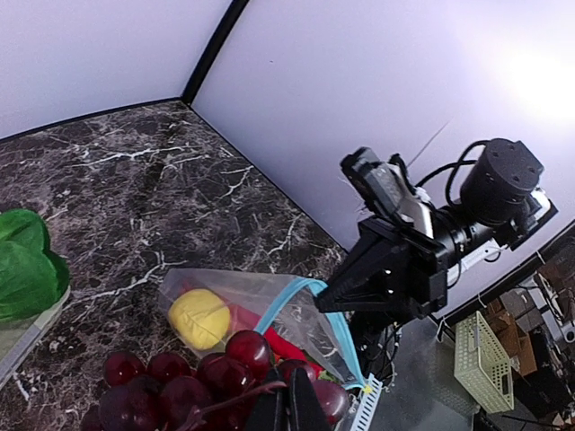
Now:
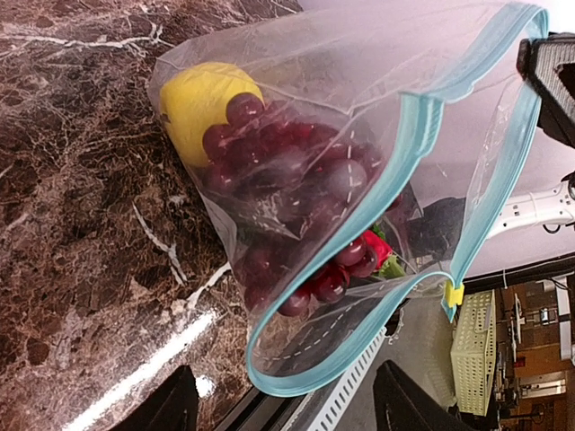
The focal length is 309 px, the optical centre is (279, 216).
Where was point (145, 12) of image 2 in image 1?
[147, 244]
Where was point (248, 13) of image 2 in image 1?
[210, 200]
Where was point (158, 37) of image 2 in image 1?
[163, 261]
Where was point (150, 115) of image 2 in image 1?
hidden
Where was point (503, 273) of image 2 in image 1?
[478, 296]
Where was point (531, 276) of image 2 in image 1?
[503, 288]
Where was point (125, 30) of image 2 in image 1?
[143, 267]
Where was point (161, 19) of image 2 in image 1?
[159, 245]
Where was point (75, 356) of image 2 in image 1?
out of view
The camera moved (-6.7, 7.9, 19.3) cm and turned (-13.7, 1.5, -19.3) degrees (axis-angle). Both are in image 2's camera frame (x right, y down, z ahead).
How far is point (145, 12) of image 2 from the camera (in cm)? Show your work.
In image 1: (147, 244)
Lens distortion: too large to triangulate
Estimated depth ≈ 25.6 cm
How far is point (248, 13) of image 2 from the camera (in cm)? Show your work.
In image 1: (210, 200)
Lens distortion: too large to triangulate
Estimated depth ≈ 38.6 cm
